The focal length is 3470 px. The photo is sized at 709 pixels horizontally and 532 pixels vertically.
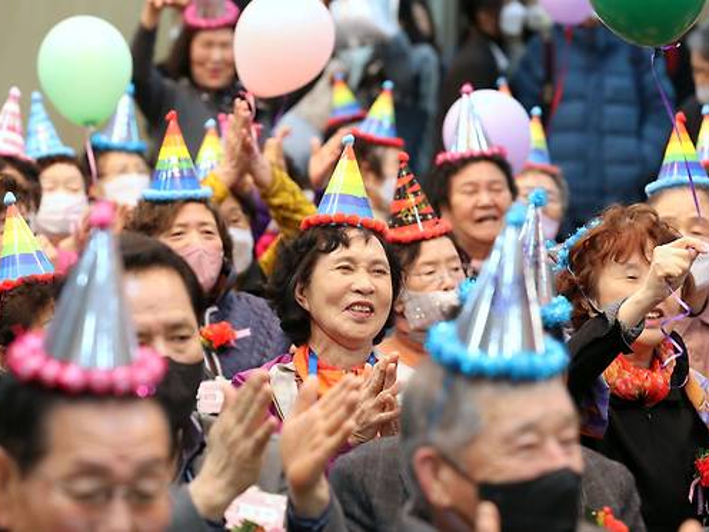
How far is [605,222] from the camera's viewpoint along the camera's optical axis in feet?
34.0

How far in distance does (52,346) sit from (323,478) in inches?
50.5

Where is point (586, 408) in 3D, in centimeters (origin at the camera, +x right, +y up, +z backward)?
(65, -40, -975)

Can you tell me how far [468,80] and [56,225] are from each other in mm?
4094

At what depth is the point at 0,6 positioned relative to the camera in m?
20.3

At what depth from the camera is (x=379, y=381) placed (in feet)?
30.9

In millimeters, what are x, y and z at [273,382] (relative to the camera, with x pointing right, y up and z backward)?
(-242, -349, -10390)

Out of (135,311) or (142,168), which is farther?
(142,168)

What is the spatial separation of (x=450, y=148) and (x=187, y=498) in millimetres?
7582

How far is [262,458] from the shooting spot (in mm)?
7144

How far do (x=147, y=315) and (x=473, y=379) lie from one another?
1.68m

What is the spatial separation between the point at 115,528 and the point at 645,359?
4696mm

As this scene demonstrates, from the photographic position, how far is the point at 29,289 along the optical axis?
9.72m

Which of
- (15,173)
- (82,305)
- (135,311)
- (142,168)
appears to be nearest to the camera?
(82,305)

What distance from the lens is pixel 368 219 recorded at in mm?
11086

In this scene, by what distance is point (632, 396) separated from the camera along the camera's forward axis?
10253 millimetres

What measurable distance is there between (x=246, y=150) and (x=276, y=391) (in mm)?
3548

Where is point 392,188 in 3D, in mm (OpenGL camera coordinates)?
(171, 352, -15688)

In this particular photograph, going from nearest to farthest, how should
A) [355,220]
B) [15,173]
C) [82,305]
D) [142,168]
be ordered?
[82,305] → [355,220] → [15,173] → [142,168]

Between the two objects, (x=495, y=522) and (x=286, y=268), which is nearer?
(x=495, y=522)

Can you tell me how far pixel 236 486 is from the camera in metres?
7.11

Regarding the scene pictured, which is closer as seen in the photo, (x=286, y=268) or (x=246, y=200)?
(x=286, y=268)

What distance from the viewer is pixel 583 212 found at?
1788cm
